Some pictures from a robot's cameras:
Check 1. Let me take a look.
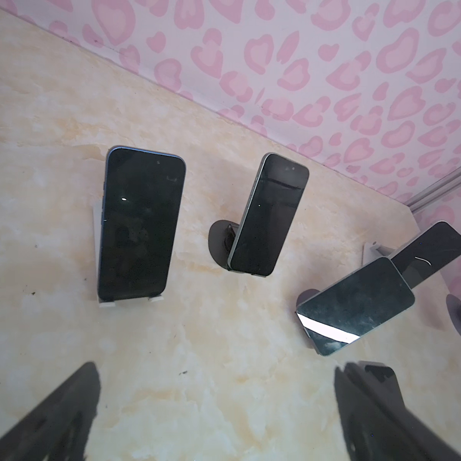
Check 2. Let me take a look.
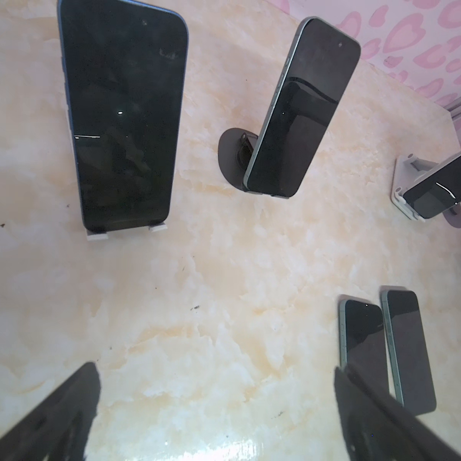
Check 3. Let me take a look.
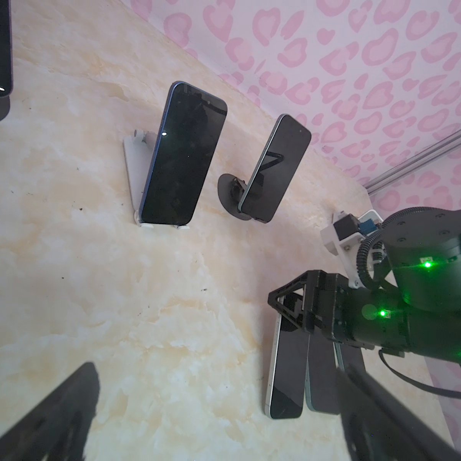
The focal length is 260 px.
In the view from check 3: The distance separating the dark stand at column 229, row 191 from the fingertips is 36.9 cm.
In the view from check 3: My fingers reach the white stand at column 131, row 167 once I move 10.7 cm left, 0.6 cm up and 27.3 cm forward.
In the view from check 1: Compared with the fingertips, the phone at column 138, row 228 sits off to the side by 7.3 cm left.
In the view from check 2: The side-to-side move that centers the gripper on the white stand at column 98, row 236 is 9.4 cm left.
